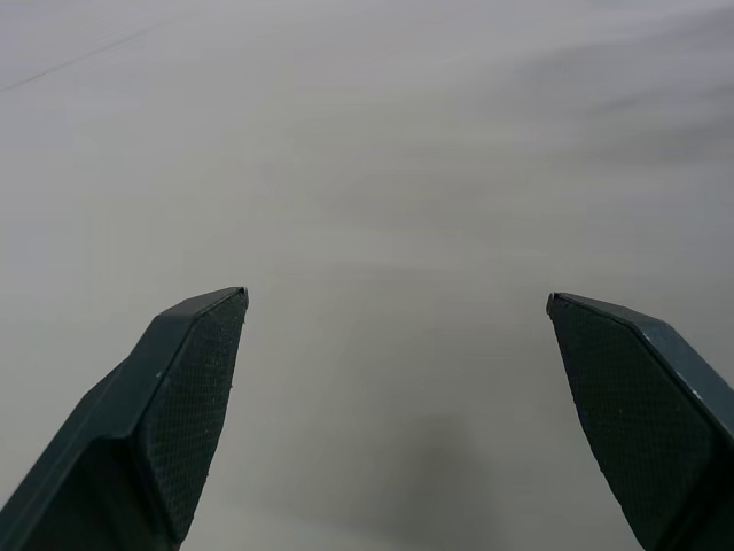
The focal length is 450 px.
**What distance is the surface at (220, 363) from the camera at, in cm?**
Roughly 8.4 centimetres

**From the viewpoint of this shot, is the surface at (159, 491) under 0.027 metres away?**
No

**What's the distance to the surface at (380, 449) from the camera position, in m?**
Roughly 0.112 metres

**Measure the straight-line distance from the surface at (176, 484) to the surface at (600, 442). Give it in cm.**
Roughly 7.0 centimetres

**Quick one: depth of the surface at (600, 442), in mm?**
Roughly 79 millimetres

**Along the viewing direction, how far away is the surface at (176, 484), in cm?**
Roughly 6.5 centimetres

